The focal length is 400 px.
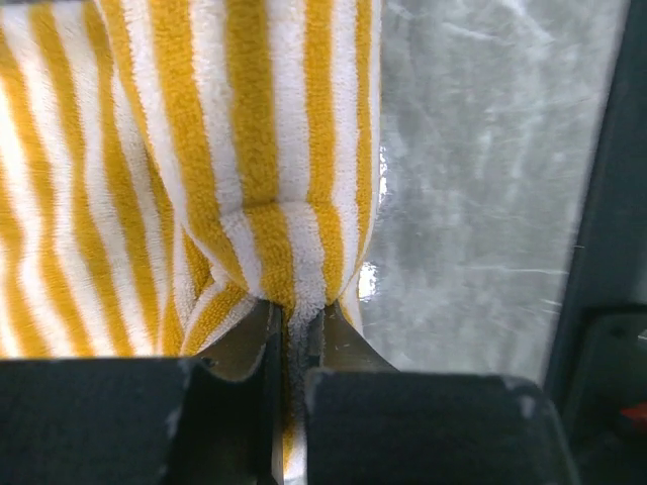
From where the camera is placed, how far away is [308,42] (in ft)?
0.34

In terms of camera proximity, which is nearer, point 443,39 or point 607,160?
point 443,39

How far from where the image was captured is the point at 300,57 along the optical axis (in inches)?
4.15

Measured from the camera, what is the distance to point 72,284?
159 mm

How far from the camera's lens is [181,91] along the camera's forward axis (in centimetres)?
10.6

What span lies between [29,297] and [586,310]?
0.862 feet

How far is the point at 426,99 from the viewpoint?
165 millimetres

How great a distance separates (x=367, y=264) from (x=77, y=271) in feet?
0.40

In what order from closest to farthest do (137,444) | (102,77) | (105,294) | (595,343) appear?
(137,444) → (102,77) → (105,294) → (595,343)

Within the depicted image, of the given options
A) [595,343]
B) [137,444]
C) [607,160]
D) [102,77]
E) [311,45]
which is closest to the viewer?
[137,444]

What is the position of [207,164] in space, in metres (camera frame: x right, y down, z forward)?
(-0.032, -0.023, 0.112)

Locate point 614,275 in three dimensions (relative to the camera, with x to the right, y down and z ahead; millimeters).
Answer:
(150, 16, 201)

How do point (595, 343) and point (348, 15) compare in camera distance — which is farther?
point (595, 343)

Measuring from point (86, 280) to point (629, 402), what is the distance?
286 mm

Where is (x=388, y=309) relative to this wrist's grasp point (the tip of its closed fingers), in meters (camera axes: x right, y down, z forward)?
(0.038, 0.014, 0.044)

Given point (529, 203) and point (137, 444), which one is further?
point (529, 203)

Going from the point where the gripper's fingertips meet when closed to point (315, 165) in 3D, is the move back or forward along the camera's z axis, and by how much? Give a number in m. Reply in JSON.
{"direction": "back", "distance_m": 0.034}

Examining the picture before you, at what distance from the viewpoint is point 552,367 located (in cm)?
21.7

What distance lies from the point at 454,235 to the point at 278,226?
0.339 ft

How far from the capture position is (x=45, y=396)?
0.03 metres

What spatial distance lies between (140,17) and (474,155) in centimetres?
13.8

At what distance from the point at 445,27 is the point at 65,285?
185mm

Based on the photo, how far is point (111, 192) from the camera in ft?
0.49

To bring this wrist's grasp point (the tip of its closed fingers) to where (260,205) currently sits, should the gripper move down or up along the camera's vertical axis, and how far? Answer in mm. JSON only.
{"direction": "up", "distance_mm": 29}

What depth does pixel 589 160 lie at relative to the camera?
0.599 ft

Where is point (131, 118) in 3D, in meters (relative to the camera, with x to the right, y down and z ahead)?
(-0.069, -0.046, 0.143)

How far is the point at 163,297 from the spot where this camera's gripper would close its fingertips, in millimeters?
62
